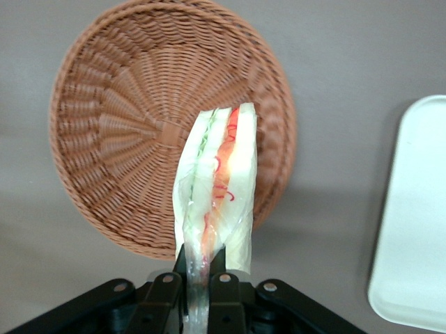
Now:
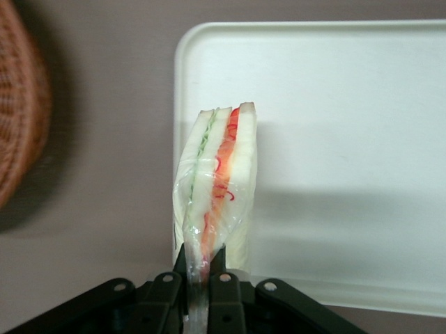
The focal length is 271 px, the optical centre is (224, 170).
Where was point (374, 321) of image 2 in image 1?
out of view
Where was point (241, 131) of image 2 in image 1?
moved
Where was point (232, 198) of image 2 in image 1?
moved
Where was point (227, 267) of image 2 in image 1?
moved
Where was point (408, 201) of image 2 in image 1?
out of view
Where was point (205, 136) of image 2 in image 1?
moved
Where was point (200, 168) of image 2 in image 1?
moved
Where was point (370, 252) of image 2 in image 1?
out of view
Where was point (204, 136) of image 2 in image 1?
moved
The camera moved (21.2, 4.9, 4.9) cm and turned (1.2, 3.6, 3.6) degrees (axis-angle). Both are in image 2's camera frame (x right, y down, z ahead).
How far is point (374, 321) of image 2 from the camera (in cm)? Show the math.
Same point in image 1: out of view, so can't triangulate
Depth ~ 27.5 cm
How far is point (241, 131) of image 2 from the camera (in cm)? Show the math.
Same point in image 1: it moved, so can't triangulate
Depth ~ 18.4 cm
